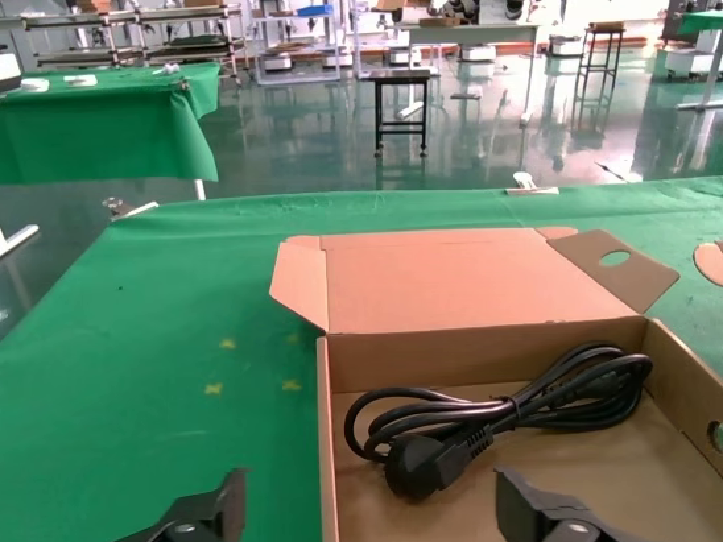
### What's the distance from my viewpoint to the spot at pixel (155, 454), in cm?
roughly 37.7cm

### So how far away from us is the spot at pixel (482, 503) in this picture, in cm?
roughly 33.2cm

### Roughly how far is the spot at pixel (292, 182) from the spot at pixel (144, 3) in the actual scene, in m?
roughly 3.564m

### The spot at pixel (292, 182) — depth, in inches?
roughly 119.2in

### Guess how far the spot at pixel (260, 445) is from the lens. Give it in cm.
roughly 38.3cm

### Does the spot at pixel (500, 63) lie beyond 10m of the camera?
no

